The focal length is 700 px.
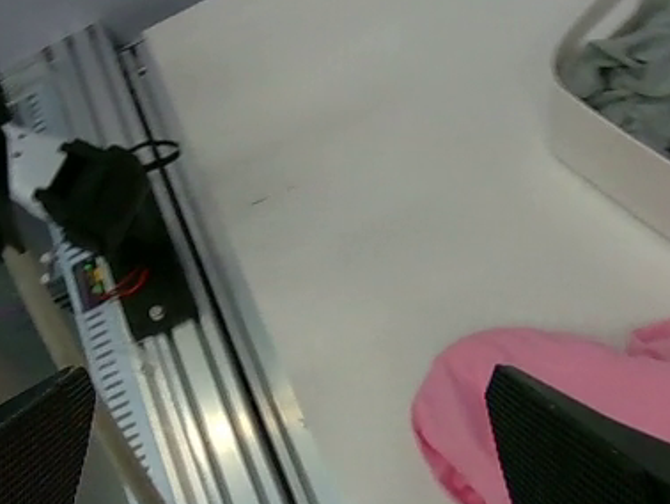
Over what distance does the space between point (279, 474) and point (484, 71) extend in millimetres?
437

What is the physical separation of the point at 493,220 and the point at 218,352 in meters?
0.28

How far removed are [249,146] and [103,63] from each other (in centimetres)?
22.4

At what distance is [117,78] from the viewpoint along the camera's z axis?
787 millimetres

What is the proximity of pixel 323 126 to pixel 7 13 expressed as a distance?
1.266 ft

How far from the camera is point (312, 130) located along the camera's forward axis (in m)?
0.72

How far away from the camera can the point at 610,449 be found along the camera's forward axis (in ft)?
0.31

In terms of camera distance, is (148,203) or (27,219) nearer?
(148,203)

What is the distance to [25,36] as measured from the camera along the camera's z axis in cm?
80.4

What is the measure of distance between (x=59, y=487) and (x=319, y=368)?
19.67 inches

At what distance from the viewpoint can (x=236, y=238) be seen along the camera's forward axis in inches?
26.93

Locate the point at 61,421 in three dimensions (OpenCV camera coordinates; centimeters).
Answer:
(-5.1, 3.1, 12.4)

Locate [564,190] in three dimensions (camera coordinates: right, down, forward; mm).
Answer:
(207, -55, 644)

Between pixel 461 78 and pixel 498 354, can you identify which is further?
pixel 461 78

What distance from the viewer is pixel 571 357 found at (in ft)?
1.78

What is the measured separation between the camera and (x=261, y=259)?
2.198ft

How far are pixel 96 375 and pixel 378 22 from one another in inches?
18.47

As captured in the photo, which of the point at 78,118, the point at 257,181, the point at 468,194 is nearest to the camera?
the point at 468,194

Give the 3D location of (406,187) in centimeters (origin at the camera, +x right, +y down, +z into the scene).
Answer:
(6.8, -6.1, 67.4)

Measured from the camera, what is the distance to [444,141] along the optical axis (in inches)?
27.01

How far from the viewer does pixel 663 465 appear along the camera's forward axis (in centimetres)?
8.9

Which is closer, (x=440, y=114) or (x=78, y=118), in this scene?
(x=440, y=114)

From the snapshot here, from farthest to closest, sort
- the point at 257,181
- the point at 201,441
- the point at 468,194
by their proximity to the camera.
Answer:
the point at 257,181 → the point at 468,194 → the point at 201,441
